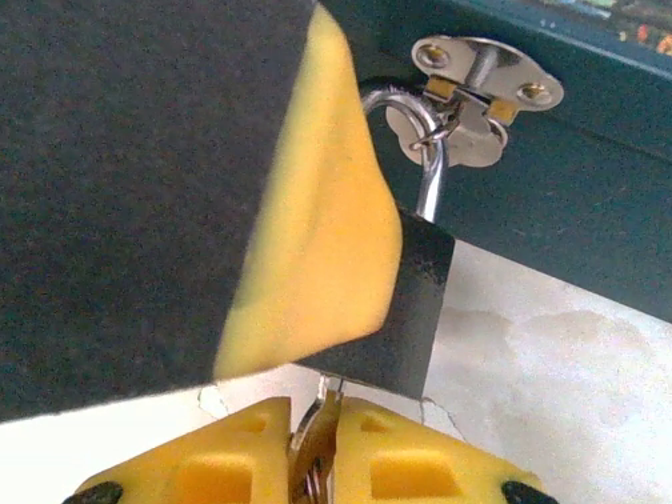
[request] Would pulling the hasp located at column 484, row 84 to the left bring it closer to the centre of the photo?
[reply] yes
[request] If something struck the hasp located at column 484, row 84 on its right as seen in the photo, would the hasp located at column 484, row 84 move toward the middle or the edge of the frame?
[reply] the middle
